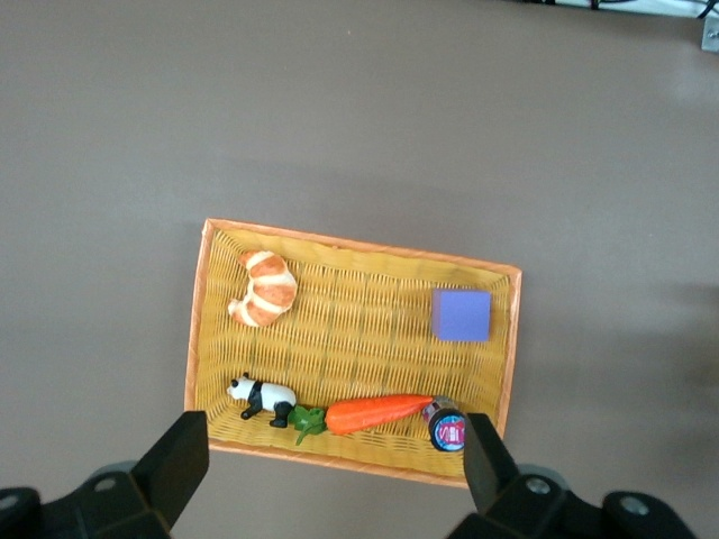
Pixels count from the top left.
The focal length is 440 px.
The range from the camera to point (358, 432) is 58.3 centimetres.
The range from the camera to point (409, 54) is 58.7 centimetres.
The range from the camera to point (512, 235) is 59.5 centimetres.
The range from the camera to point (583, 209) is 59.5 centimetres.
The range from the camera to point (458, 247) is 59.5 centimetres.
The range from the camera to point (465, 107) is 59.0 centimetres.
